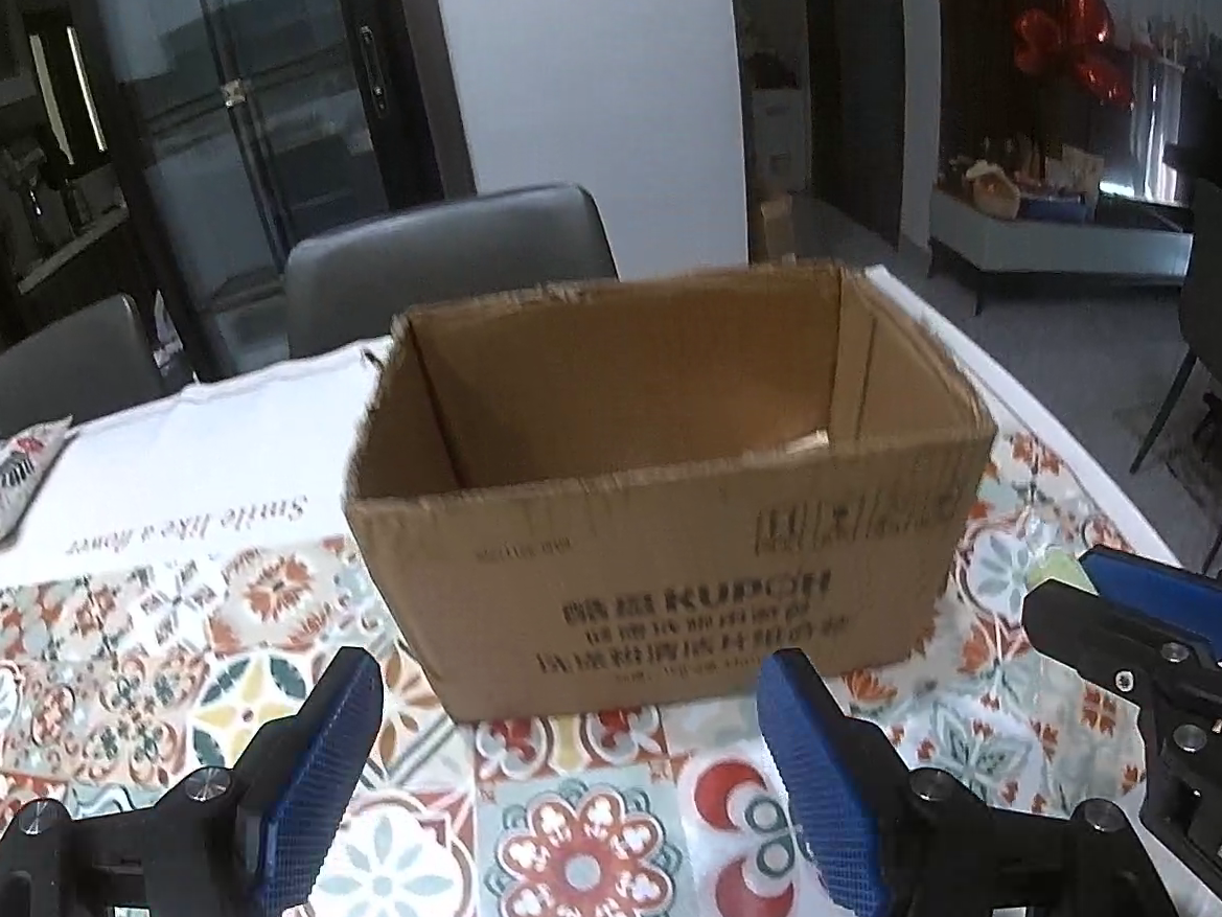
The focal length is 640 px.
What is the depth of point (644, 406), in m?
0.346
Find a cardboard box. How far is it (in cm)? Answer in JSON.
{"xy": [608, 495], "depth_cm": 19.6}
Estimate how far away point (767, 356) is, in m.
0.326
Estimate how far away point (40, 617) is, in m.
0.398
